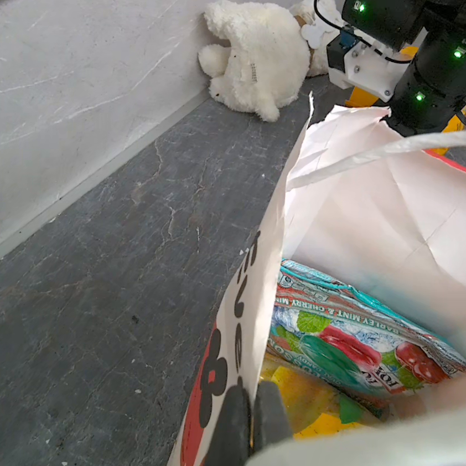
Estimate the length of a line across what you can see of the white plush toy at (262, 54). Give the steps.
Real span ≈ 14.5 cm
Opposite edges: (252, 111), (272, 3)
Span in the image = √((272 − 252)² + (111 − 3)²) = 110 px
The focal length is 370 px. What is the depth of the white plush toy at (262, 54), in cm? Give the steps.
Distance = focal length × real span ÷ span in the image = 370 × 14.5 ÷ 110 = 48.8 cm
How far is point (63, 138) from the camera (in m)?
0.457
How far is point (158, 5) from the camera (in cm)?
47.7
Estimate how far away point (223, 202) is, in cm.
46.3
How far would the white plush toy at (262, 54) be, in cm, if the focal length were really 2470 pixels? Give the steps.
Distance = focal length × real span ÷ span in the image = 2470 × 14.5 ÷ 110 = 325.6 cm
